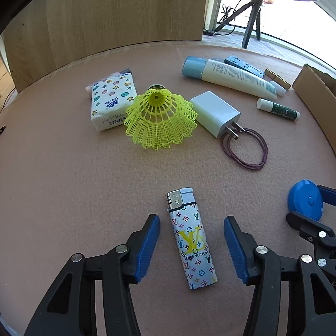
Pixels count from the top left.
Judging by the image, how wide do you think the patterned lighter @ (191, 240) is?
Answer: Width-wise, the patterned lighter @ (191, 240) comes in at 0.022 m.
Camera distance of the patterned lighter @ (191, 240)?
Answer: The distance from the camera to the patterned lighter @ (191, 240) is 0.110 m.
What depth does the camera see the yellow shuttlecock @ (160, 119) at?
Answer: The distance between the lens and the yellow shuttlecock @ (160, 119) is 0.138 m.
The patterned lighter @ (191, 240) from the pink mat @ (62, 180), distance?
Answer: Measured point to point, the patterned lighter @ (191, 240) and the pink mat @ (62, 180) are 0.144 m apart.
